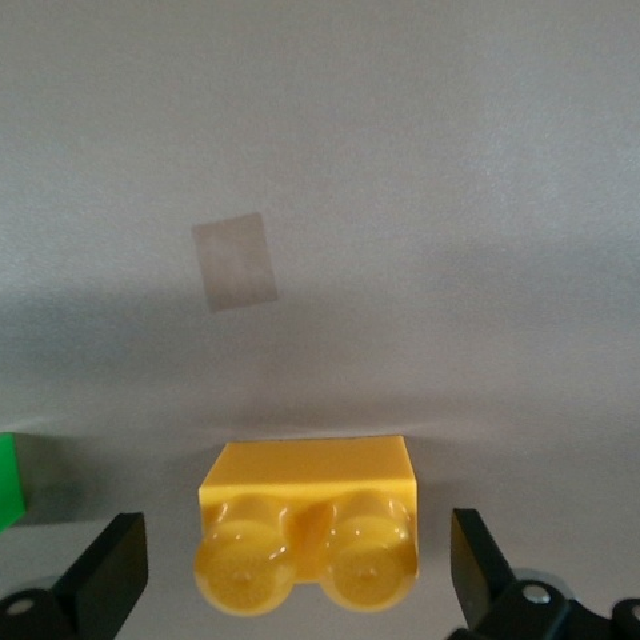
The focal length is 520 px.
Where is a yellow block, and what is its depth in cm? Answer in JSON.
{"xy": [322, 512], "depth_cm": 14.5}
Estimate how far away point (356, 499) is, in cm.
14.2
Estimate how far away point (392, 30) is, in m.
0.164
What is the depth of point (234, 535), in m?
0.131
